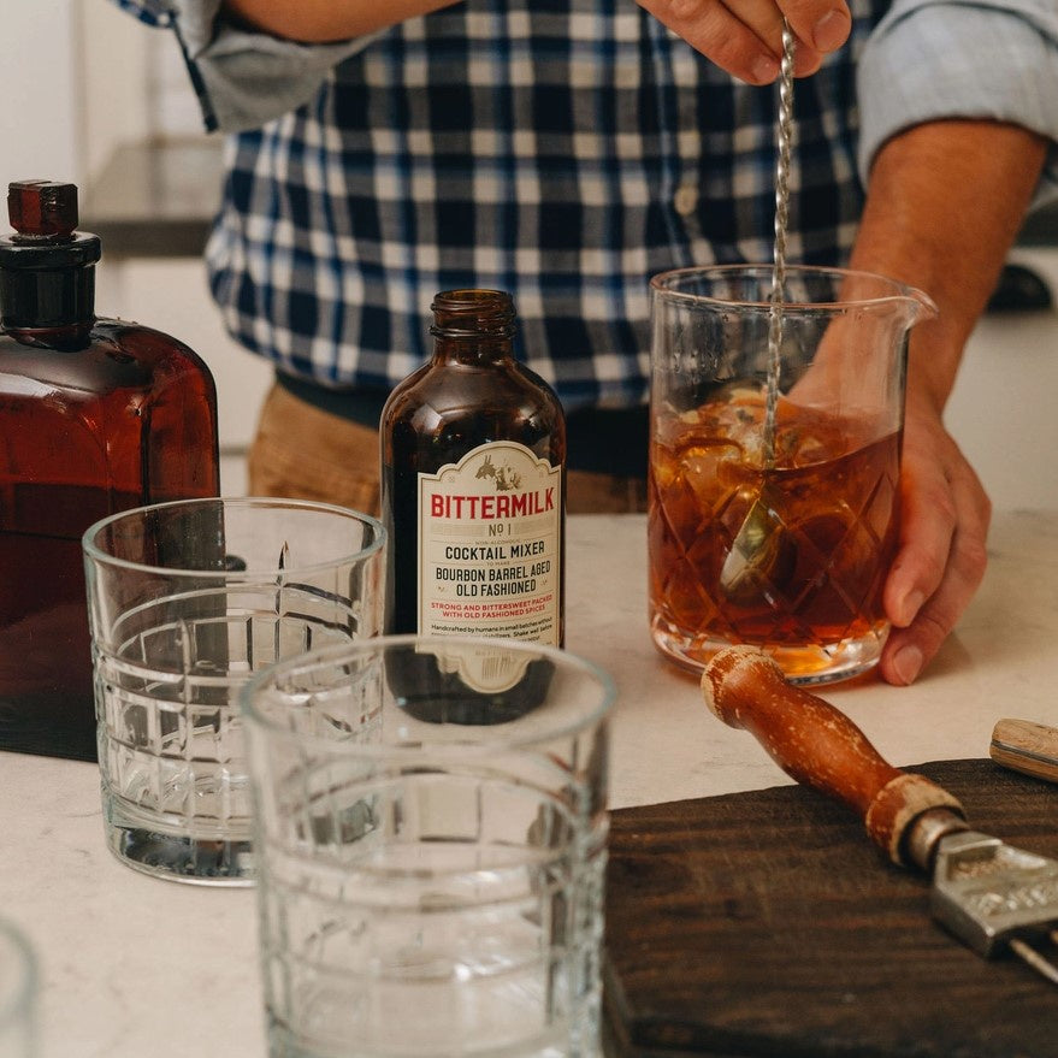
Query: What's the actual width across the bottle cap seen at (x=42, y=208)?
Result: About 2.2cm, judging by the image.
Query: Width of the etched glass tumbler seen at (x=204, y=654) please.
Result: Just about 8.4cm.
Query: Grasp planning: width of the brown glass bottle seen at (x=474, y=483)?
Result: Looks like 5.8cm.
